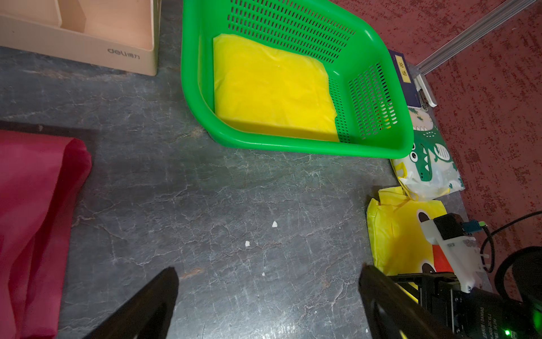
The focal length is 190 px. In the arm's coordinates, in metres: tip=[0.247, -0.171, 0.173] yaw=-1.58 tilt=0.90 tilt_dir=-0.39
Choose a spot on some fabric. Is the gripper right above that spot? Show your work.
Fabric: at (46, 165)
Where the gripper would land: (212, 255)
Gap right in the picture ≈ -0.153 m
Gap up in the picture ≈ 0.072 m
Picture right, in the arm's axes = (cos(yaw), sin(yaw)) = (cos(-1.58), sin(-1.58)) = (-0.009, -1.000)
Picture up, in the arm's axes = (-sin(yaw), cos(yaw)) = (1.000, -0.009)
Move = gap right · picture right + gap up · picture up = -0.153 · (-0.009, -1.000) + 0.072 · (1.000, -0.009) = (0.073, 0.152) m
Target = tip + move = (0.247, -0.171) + (0.073, 0.152) = (0.320, -0.019) m
Distance to move = √(0.073² + 0.152²) = 0.169 m
Lined up (within 0.02 m)? 0.169 ≥ 0.02, so no
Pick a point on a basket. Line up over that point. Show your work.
Basket: at (307, 27)
Where the gripper would land: (212, 255)
Gap right in the picture ≈ 0.120 m
Gap up in the picture ≈ 0.351 m
Picture right, in the arm's axes = (cos(yaw), sin(yaw)) = (cos(-1.58), sin(-1.58)) = (-0.009, -1.000)
Picture up, in the arm's axes = (-sin(yaw), cos(yaw)) = (1.000, -0.009)
Move = gap right · picture right + gap up · picture up = 0.120 · (-0.009, -1.000) + 0.351 · (1.000, -0.009) = (0.350, -0.123) m
Target = tip + move = (0.247, -0.171) + (0.350, -0.123) = (0.597, -0.294) m
Distance to move = √(0.350² + (-0.123)²) = 0.371 m
Already lined up (within 0.02 m)? 0.371 ≥ 0.02, so no
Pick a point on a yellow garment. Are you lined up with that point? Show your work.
Yellow garment: at (271, 85)
Where the gripper would land: (212, 255)
Gap right in the picture ≈ 0.068 m
Gap up in the picture ≈ 0.244 m
Picture right, in the arm's axes = (cos(yaw), sin(yaw)) = (cos(-1.58), sin(-1.58)) = (-0.009, -1.000)
Picture up, in the arm's axes = (-sin(yaw), cos(yaw)) = (1.000, -0.009)
Move = gap right · picture right + gap up · picture up = 0.068 · (-0.009, -1.000) + 0.244 · (1.000, -0.009) = (0.243, -0.070) m
Target = tip + move = (0.247, -0.171) + (0.243, -0.070) = (0.490, -0.241) m
Distance to move = √(0.243² + (-0.070)²) = 0.253 m
Lined up (within 0.02 m)? 0.253 ≥ 0.02, so no
